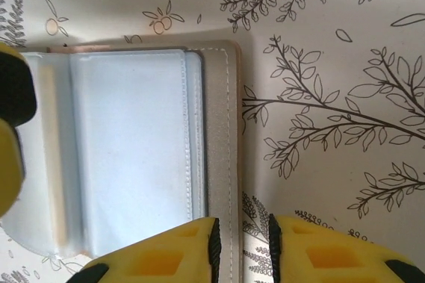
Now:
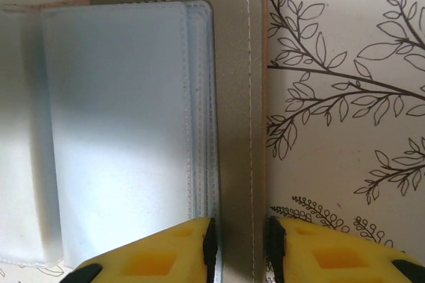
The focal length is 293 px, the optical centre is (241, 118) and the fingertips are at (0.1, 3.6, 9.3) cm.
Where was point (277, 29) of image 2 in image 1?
[282, 70]
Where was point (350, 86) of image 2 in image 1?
[343, 118]
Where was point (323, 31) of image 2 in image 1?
[319, 73]
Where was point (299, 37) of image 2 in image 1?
[300, 77]
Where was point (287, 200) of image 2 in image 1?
[290, 213]
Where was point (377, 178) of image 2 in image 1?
[367, 196]
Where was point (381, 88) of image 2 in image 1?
[368, 120]
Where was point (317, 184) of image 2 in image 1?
[316, 200]
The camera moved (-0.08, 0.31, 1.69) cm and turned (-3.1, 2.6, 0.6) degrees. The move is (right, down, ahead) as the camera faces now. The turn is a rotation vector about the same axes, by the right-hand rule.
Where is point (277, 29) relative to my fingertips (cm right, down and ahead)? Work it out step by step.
Same point in image 1: (282, 70)
Lens distortion: small
With the camera's turn undone = (282, 70) rotated by (3.1, -2.6, -0.6) degrees = (268, 53)
Shift in y = 53 - 29 = 24 px
Pixels from centre = 53 - 118 = -65 px
Depth = (focal length * move down - pixels from centre * move ahead) / shift = (293 * 0.31 - (-65) * 1.69) / 24 = (90.83 - (-109.85)) / 24 = 200.68 / 24 = 8.4 cm
Right of the camera = (x - centre x) * depth / focal length = (277 - 241) * 8.4 / 293 = 1.0 cm
Down from the camera = (y - centre y) * depth / focal length = (29 - 118) * 8.4 / 293 = -2.6 cm
Offset = (right, down, depth) - fingertips = (1.0, -2.6, 8.4) - (0.1, 3.6, 9.3) = (0.9, -6.2, -0.9) cm
Between the fingers? no
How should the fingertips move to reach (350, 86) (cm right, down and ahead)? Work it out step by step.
Same point in image 1: (343, 118)
Lens distortion: small
With the camera's turn undone = (343, 118) rotated by (3.1, -2.6, -0.6) degrees = (328, 101)
Shift in x = 328 - 350 = -22 px
Pixels from centre = 328 - 241 = 87 px
Depth = (focal length * move right - pixels from centre * move ahead) / shift = (293 * (-0.08) - 87 * 1.69) / (-22) = (-23.44 - 147.03) / (-22) = -170.47 / (-22) = 7.7 cm
Right of the camera = (x - centre x) * depth / focal length = (350 - 241) * 7.7 / 293 = 2.9 cm
Down from the camera = (y - centre y) * depth / focal length = (86 - 118) * 7.7 / 293 = -0.8 cm
Offset = (right, down, depth) - fingertips = (2.9, -0.8, 7.7) - (0.1, 3.6, 9.3) = (2.8, -4.4, -1.6) cm
Between the fingers? no
